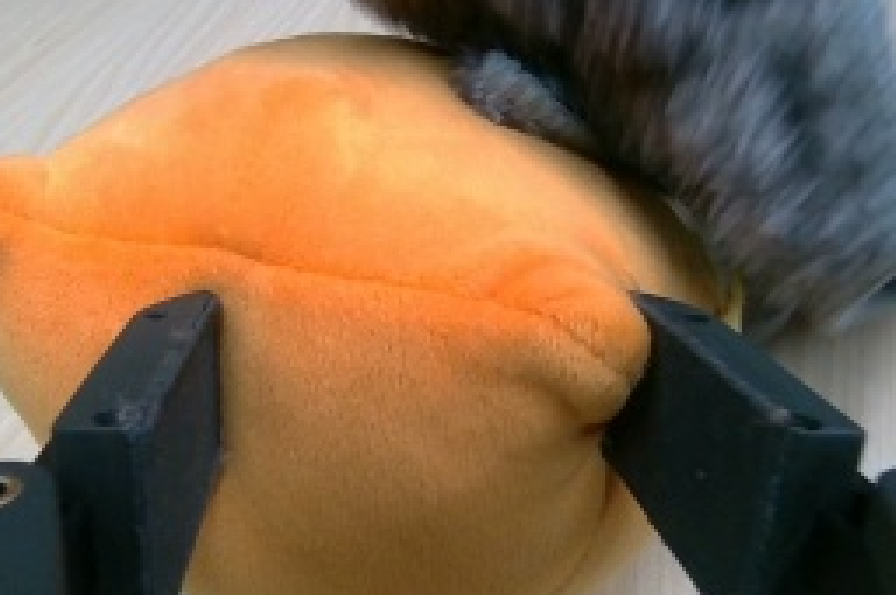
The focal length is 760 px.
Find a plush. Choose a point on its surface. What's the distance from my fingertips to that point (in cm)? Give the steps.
Where the fingertips would meet: pixel (414, 348), depth ≈ 11.4 cm
Plush: pixel (379, 334), depth ≈ 8.6 cm
Ahead = object depth − fingertip depth = 8.6 − 11.4 = -2.8 cm
Right of the fingertips ≈ -0.6 cm
Down from the fingertips ≈ -0.3 cm
Total distance = √(ahead² + right² + down²) = √((-2.8)² + (-0.6)² + (-0.3)²) = 2.9 cm
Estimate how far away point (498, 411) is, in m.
0.086
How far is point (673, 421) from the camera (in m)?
0.084
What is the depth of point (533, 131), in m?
0.122
